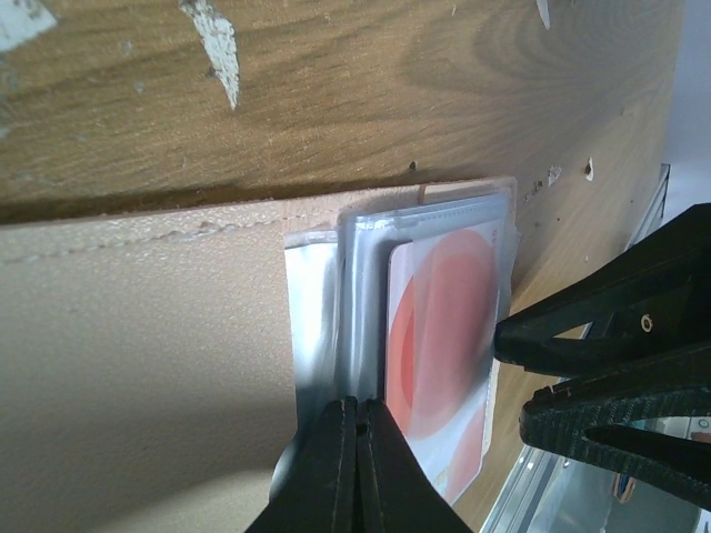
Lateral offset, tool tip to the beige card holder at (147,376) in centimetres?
3.0 cm to the left to line up with the beige card holder.

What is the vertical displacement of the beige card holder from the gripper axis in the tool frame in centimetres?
That's 3.2 cm up, gripper frame.

